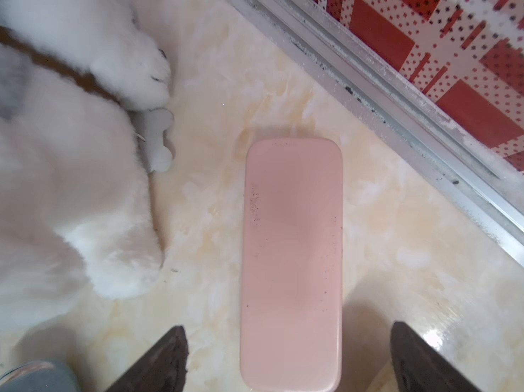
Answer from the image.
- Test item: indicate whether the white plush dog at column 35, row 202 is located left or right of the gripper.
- left
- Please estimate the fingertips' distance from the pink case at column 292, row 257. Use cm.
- about 7.4cm
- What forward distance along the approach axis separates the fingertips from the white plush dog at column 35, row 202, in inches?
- about 1.4in
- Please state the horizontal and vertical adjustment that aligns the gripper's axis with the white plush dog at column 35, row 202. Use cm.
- 11.7cm left, then 4.1cm up
